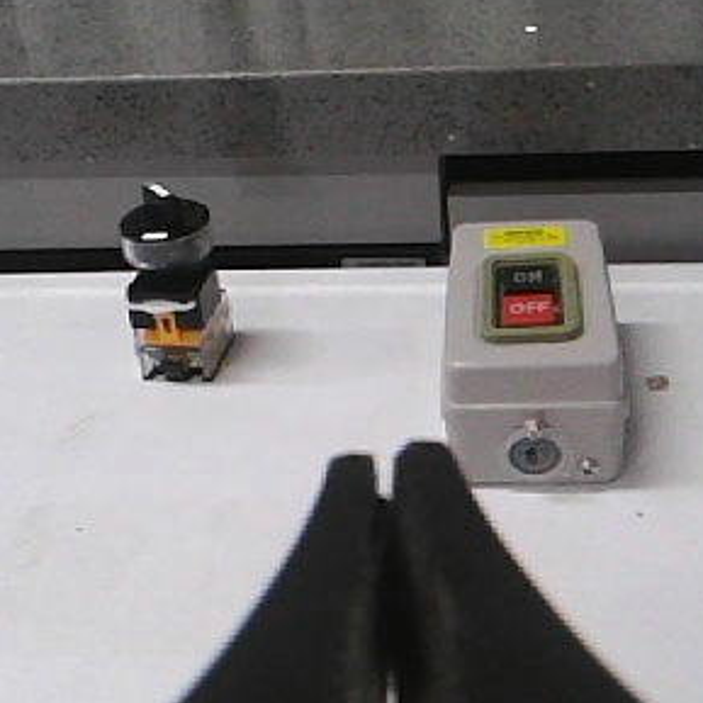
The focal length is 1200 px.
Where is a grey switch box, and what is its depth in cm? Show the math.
Pixel: (536, 409)
Edges: (443, 352), (621, 352)
Apparent span = 621 - 443 = 178 px
Physical span ≈ 5.6 cm
Depth = focal length · physical span / apparent span = 1200 · 5.6 / 178 = 37.8 cm
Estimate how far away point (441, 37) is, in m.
0.529
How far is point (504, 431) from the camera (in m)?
0.383
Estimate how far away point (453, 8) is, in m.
0.568
